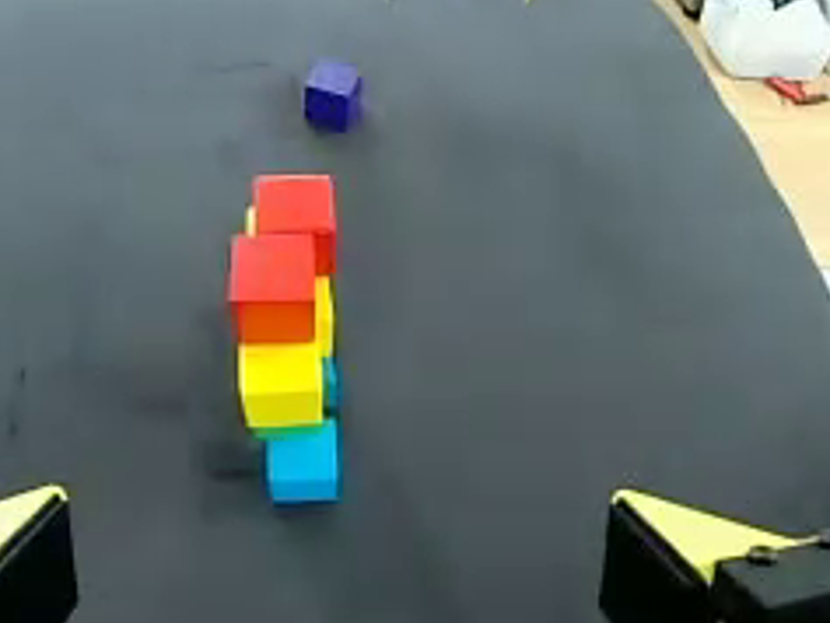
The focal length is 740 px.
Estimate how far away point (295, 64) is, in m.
0.53
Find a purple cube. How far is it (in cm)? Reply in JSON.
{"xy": [337, 85], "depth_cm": 47.1}
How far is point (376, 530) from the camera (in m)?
0.32
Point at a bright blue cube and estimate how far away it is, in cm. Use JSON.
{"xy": [306, 460], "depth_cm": 31.1}
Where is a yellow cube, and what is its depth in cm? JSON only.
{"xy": [281, 376], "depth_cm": 27.5}
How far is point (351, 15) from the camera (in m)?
0.58
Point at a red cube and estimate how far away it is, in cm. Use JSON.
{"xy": [274, 267], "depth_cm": 27.0}
